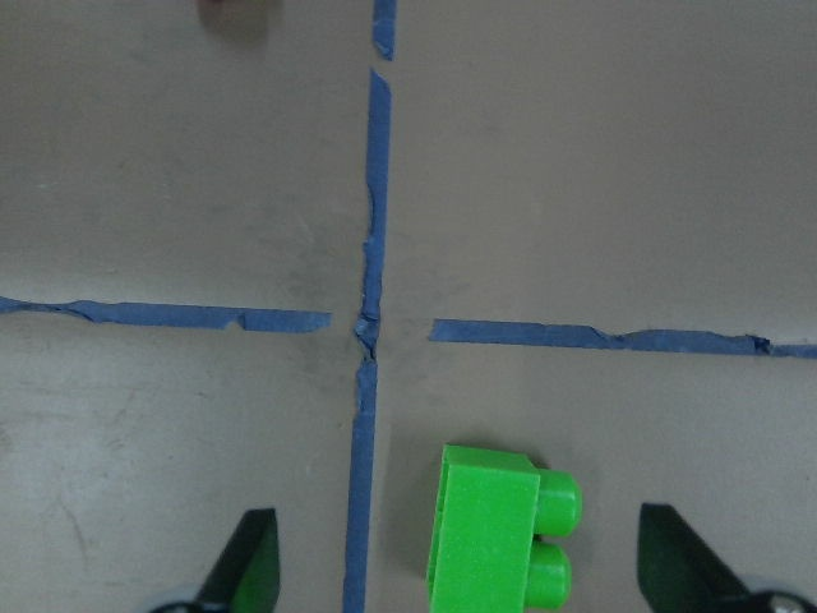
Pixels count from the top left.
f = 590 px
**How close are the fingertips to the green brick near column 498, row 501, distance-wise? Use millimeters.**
81 mm

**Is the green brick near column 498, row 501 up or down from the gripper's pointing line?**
down

